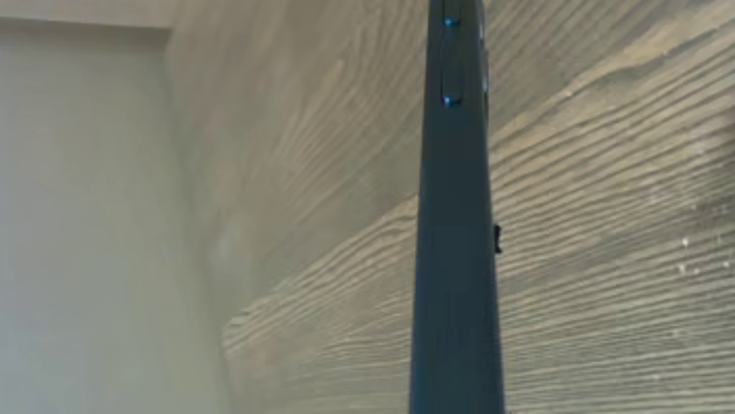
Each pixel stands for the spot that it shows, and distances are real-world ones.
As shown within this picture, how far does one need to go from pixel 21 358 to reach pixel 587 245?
28.00 inches

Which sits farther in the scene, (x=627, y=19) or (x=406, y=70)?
(x=406, y=70)

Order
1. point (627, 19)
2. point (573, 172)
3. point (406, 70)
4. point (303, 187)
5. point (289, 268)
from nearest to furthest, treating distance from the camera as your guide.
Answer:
point (627, 19)
point (573, 172)
point (406, 70)
point (303, 187)
point (289, 268)

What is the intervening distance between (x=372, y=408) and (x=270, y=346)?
0.22 m

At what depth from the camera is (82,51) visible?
0.95 meters

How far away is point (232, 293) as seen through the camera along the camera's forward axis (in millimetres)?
811

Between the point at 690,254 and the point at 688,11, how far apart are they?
3.70 inches

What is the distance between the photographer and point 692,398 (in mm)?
258

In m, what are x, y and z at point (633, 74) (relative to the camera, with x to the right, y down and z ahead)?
(0.111, -0.055, 0.270)

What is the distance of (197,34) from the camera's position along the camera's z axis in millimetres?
815

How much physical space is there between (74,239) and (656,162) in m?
0.76

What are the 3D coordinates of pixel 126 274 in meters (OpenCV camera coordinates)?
(-0.287, 0.083, 0.874)

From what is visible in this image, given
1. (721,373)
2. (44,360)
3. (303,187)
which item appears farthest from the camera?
(44,360)

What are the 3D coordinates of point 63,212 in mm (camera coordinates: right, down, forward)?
(-356, 7, 874)

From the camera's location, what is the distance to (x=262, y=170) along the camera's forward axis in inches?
26.71

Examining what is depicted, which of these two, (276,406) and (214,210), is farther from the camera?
(214,210)

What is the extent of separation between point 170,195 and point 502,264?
651 mm

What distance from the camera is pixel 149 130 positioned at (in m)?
0.95

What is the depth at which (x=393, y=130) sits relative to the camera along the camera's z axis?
1.469 feet

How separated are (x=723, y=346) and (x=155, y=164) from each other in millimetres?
809

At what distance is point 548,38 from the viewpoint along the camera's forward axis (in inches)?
12.34

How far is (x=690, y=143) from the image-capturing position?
0.25 m
